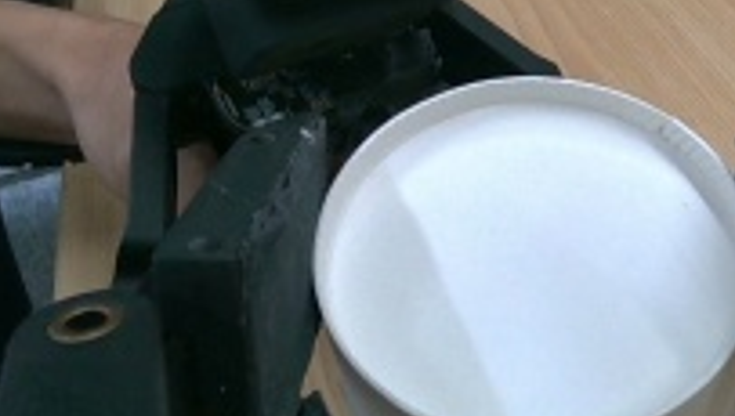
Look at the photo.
Operator: If I'm looking through this camera, how far away is the cup near (530, 273)? Use centimeters. Just the number.
Robot: 8.4
Operator: Distance of the point at (490, 356) from the lens? Use centimeters. Just the number.
Robot: 7.9
Operator: Need to know the nearer one: the point at (617, 374) or the point at (168, 52).
Robot: point at (617, 374)
Operator: What's the distance to the point at (447, 211) from the camera position? Use centimeters. Just the number.
Robot: 8.9
